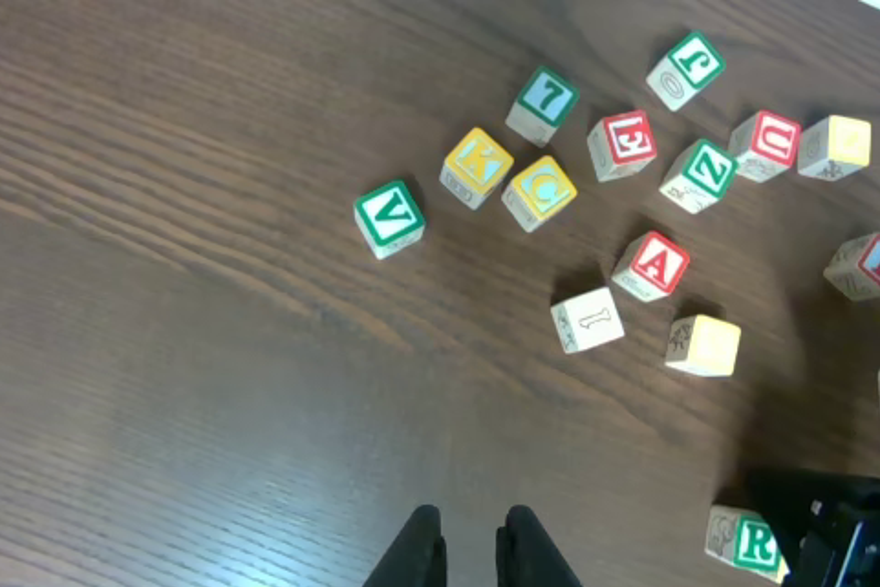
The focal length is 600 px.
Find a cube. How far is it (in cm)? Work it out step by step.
Location: (655, 266)
Edge pixels: (635, 295), (668, 238)
Apparent size = sqrt((668 - 635)^2 + (295 - 238)^2) = 66 px
Actual size: about 3.9 cm
Distance from the camera = focal length * actual size / apparent size = 600 * 3.9 / 66 = 35.5 cm
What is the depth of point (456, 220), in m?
0.367
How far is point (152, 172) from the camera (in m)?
0.343
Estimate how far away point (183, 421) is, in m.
0.332
